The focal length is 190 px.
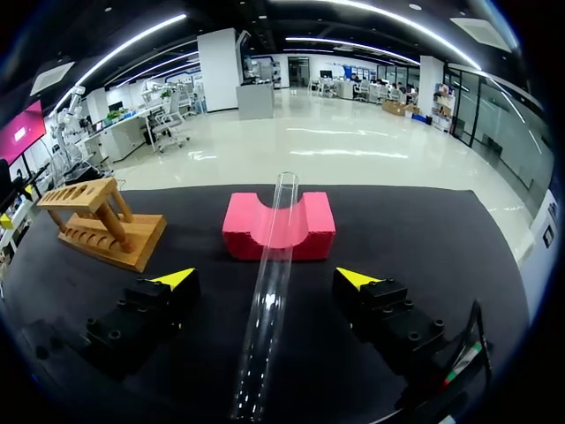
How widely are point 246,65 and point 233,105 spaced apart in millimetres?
1479

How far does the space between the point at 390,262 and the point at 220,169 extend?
1988 mm

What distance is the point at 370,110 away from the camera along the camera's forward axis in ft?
13.263

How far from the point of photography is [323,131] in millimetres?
2784

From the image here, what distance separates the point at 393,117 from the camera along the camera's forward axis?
3.747 metres

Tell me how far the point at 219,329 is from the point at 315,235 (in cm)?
9.5

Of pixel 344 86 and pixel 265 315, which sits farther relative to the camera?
pixel 344 86

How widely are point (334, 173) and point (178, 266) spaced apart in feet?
6.036

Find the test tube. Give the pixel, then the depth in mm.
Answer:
[267, 309], 108 mm

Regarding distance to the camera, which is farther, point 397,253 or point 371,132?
point 371,132

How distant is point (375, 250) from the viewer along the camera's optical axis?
0.147 metres

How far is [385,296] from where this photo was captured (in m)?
0.065

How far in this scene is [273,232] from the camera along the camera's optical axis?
140 mm

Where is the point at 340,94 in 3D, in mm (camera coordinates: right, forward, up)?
(2216, 4906, 3570)

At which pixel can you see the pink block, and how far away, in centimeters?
[245, 231], 12.9 centimeters

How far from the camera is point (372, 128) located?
2.956 meters

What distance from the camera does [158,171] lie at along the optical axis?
205.1 centimetres

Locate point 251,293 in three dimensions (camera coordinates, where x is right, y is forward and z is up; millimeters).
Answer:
(-15, 126, -65)

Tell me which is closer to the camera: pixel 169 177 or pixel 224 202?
pixel 224 202
